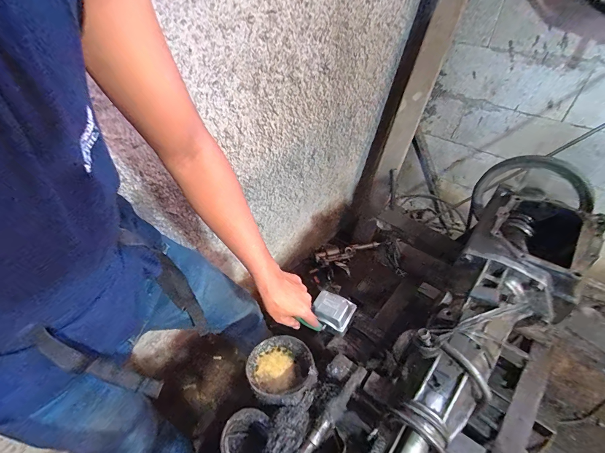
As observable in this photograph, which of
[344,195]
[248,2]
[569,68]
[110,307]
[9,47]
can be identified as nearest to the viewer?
[9,47]

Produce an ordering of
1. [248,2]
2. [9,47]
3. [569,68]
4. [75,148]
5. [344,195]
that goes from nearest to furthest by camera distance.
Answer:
[9,47]
[75,148]
[248,2]
[569,68]
[344,195]

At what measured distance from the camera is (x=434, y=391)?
411 millimetres

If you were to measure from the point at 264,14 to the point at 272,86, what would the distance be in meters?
0.178

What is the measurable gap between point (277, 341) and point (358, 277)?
3.047 feet

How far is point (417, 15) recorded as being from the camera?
1253 millimetres

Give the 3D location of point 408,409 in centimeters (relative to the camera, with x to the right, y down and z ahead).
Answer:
(14.0, 24.3, 39.8)

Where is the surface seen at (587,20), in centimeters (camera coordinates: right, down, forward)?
(82.7, -59.8, 91.3)

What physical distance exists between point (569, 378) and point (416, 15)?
1.512 meters

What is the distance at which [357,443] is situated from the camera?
36.22 inches

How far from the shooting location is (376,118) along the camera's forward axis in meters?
1.398

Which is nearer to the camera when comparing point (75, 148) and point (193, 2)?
point (75, 148)

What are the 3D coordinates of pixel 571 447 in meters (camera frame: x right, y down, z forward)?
(0.869, 0.717, 0.983)

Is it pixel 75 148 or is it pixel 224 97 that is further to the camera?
pixel 224 97

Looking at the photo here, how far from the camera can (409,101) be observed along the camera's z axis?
4.235 feet

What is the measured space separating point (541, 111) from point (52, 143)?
1466mm

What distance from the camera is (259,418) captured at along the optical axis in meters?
0.474

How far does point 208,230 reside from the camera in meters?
0.997

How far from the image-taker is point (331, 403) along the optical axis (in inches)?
17.75

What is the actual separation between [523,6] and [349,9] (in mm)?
612

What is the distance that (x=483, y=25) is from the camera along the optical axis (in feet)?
3.893

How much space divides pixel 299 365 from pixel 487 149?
1.296m

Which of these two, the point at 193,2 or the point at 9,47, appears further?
the point at 193,2
